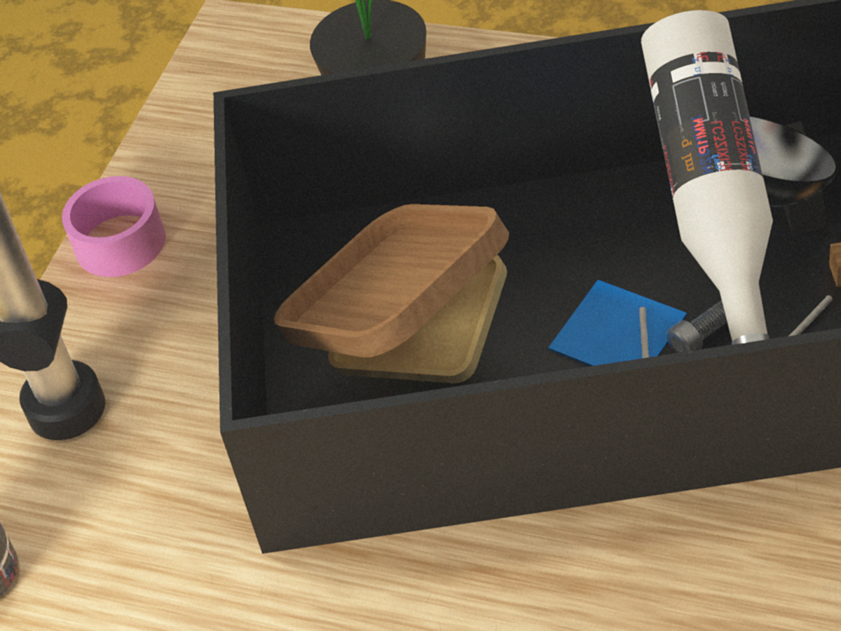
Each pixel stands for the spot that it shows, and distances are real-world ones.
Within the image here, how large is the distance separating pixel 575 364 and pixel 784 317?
0.19m

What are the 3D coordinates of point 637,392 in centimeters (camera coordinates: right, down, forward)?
(16.9, 6.0, 140.6)

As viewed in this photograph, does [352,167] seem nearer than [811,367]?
No

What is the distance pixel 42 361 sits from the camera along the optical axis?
1553 mm

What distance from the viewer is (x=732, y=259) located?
57.27 inches

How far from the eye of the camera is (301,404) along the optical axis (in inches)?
63.82

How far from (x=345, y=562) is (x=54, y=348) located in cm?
31.1

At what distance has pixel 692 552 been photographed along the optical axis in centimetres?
147.0

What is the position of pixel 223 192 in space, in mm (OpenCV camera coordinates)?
(-172, -107, 1572)

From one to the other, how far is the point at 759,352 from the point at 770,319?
0.791 ft

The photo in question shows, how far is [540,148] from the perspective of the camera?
173.9cm

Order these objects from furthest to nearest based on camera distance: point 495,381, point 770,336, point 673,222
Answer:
point 673,222, point 770,336, point 495,381

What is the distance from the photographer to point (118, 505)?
62.04 inches

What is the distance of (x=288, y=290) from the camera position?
1715mm

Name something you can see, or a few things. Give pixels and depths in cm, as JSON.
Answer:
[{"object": "tile", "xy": [614, 327], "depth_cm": 163.0}, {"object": "bolt", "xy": [696, 329], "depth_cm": 158.2}]

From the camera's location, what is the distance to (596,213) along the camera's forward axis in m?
1.73

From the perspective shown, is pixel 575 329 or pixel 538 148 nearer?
pixel 575 329

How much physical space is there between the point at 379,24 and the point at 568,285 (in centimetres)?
34.0
